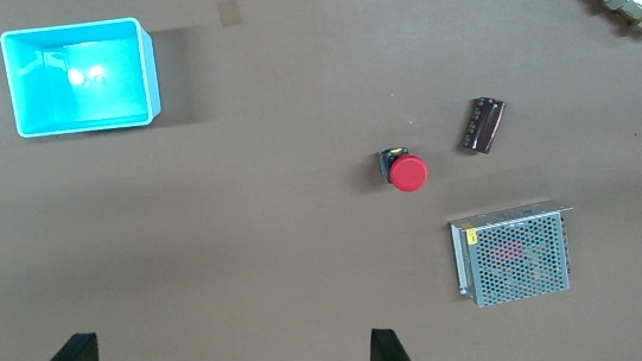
[request] Hand frame: the red button's up/down offset from the tool axis? In centimeters, please. Tell me briefly.
[reply] Estimate: 2.8 cm up.
[request] lateral offset of the red button from the end effector's fingertips. In centimeters, please. Tell me briefly.
[reply] Probably 15.8 cm right.
[request] Would the gripper still be short of the red button after advancing 10 cm in the direction it points?
[reply] yes
